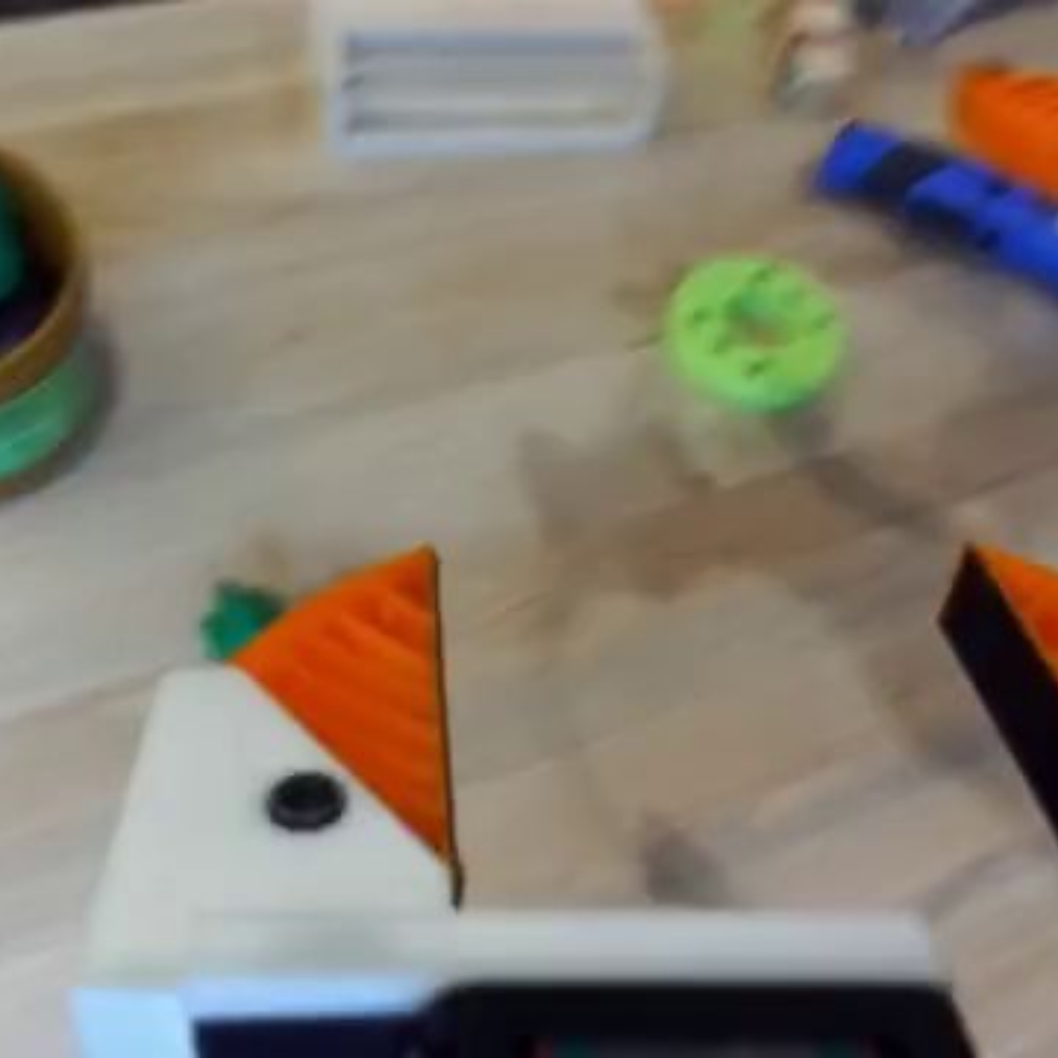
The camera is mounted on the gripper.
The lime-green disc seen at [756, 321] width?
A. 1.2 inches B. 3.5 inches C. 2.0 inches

B.

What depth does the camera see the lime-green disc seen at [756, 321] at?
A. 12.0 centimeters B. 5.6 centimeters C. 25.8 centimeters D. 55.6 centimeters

D.

